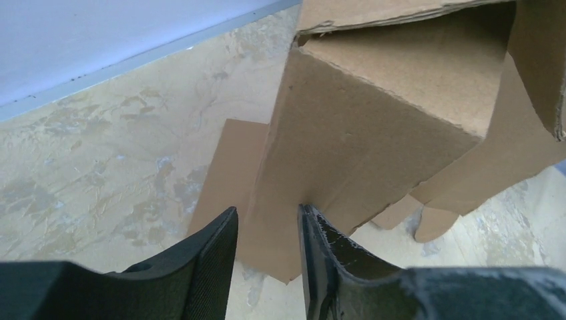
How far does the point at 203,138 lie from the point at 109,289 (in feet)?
1.140

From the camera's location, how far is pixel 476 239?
0.420 metres

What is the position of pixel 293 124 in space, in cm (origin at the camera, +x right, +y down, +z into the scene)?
(0.2, -1.5, 11.0)

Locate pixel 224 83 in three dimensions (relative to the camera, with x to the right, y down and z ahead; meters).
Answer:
(-0.093, -0.118, 0.425)

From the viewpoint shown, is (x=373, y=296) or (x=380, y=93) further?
(x=380, y=93)

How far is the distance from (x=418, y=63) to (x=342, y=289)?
0.071 meters

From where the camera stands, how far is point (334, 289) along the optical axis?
0.237ft

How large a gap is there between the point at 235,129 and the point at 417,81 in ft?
1.070

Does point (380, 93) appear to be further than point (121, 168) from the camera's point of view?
No

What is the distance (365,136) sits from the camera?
100 mm

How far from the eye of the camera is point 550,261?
1.442 feet

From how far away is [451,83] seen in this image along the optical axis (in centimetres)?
8.8

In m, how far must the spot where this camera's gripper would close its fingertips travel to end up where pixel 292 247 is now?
0.067

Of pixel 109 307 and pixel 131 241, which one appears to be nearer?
pixel 109 307

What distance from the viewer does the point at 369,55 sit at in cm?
8.8

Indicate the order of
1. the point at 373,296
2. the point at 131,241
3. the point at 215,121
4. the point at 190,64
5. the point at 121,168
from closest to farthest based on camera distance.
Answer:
the point at 373,296
the point at 131,241
the point at 121,168
the point at 215,121
the point at 190,64

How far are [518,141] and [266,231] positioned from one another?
23.9 centimetres

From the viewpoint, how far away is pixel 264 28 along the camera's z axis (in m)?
0.504

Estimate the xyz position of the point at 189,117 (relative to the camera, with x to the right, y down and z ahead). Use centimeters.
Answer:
(-13.2, -6.1, 38.4)

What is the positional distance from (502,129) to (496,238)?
0.264 m

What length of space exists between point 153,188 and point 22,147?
0.478 ft

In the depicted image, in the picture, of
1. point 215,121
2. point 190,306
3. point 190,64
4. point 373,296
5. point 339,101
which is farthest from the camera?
point 190,64

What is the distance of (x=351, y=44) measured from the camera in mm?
89

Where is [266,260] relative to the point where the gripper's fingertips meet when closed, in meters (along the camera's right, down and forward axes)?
(-0.010, 0.059, 0.096)

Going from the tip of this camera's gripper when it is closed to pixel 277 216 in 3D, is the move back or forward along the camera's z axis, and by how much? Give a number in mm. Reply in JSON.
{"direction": "forward", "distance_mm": 25}

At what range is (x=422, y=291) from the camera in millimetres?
34

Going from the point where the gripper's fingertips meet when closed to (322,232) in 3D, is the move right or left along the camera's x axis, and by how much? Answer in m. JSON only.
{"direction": "right", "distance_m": 0.021}
